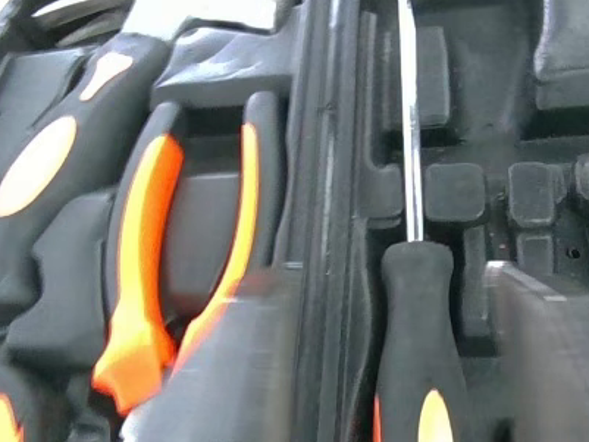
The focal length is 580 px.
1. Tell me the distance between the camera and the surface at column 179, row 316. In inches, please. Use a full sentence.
In camera coordinates, the surface at column 179, row 316 has a depth of 6.7 inches.
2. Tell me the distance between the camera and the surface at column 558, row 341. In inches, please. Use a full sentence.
In camera coordinates, the surface at column 558, row 341 has a depth of 4.2 inches.
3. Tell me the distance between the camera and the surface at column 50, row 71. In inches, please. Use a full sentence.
In camera coordinates, the surface at column 50, row 71 has a depth of 9.2 inches.
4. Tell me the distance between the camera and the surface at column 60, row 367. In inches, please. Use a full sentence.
In camera coordinates, the surface at column 60, row 367 has a depth of 6.6 inches.
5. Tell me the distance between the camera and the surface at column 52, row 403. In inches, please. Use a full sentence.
In camera coordinates, the surface at column 52, row 403 has a depth of 6.3 inches.
